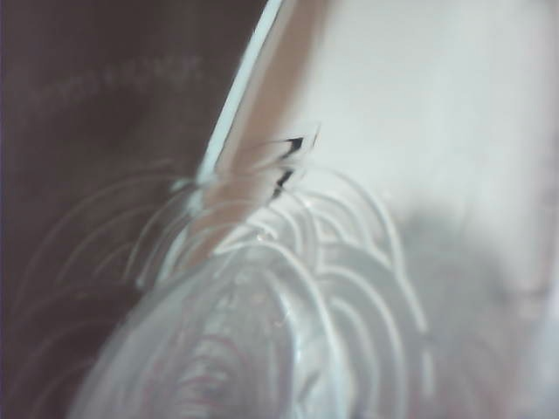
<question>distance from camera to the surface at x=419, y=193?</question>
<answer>21.6 cm</answer>
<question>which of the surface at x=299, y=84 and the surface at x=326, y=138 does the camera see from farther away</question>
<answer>the surface at x=299, y=84</answer>
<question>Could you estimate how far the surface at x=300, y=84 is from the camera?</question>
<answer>36.8 cm</answer>
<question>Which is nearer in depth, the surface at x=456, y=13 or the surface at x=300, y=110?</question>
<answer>the surface at x=456, y=13</answer>
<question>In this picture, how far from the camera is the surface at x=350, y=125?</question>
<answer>28.6 cm</answer>
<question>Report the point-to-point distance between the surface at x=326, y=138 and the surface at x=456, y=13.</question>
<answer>11.6 cm</answer>
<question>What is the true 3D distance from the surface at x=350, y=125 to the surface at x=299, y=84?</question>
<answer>10.7 cm</answer>
